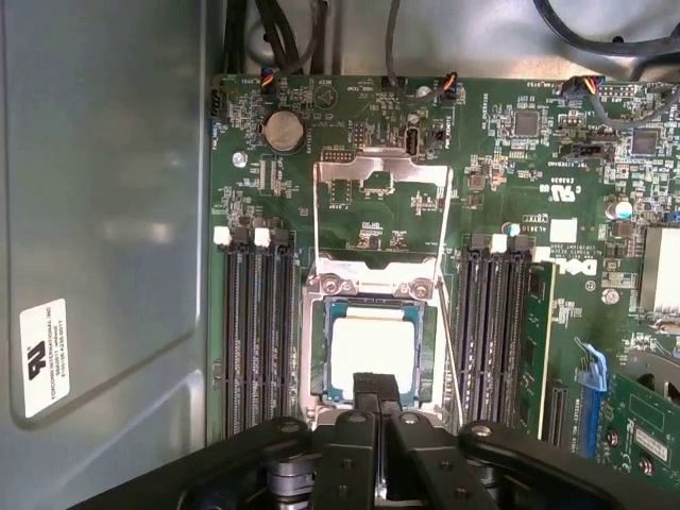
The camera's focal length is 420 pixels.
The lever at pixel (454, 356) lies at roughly 9 inches from the camera.
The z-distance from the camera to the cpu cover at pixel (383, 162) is 8 inches.
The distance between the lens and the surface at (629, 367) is 8 inches.
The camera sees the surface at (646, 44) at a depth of 8 inches.
